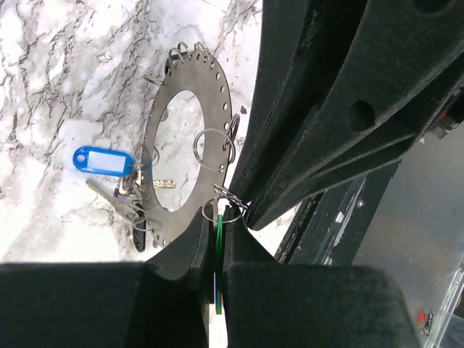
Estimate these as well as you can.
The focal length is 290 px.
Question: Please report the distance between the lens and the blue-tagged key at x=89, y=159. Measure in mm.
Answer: 239 mm.

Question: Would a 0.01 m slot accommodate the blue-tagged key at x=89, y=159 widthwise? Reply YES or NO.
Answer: NO.

